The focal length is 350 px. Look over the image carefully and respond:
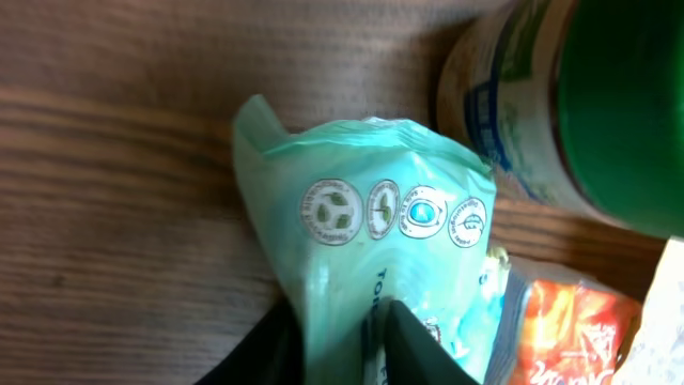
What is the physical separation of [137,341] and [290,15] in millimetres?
128

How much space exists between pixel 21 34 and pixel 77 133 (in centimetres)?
3.2

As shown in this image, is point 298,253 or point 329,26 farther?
point 329,26

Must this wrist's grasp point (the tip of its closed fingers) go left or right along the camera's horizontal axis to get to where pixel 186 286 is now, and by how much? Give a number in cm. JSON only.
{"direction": "left", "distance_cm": 5.6}

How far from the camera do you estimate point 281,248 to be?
8.4 cm

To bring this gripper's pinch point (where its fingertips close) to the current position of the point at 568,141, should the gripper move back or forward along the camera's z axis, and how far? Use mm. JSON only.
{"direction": "back", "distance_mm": 28}

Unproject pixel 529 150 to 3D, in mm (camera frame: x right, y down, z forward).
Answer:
(43, -10, 79)

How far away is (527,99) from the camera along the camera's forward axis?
0.076 m

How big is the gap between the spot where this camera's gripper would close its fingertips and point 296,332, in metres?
0.014

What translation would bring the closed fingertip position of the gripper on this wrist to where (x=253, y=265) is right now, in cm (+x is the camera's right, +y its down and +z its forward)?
(-3.2, -0.7, 3.2)

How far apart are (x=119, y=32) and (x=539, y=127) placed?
124 millimetres

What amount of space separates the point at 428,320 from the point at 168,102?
0.105 metres

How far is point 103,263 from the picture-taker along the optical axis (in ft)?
0.392

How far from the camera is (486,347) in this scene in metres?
0.114

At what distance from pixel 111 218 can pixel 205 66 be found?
0.199 ft

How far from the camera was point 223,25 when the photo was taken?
112 mm

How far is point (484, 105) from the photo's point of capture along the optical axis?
93 mm

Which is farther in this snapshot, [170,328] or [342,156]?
[170,328]

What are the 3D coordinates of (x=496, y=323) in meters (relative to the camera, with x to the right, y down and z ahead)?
(0.051, 0.043, 0.114)

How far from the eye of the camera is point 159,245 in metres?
0.121

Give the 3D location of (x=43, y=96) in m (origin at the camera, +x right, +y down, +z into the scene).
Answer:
(-0.095, -0.031, 0.109)

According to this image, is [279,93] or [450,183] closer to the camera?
[450,183]

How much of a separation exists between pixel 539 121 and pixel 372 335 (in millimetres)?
62

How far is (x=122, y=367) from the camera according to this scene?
12.7cm

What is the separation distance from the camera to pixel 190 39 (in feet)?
0.367
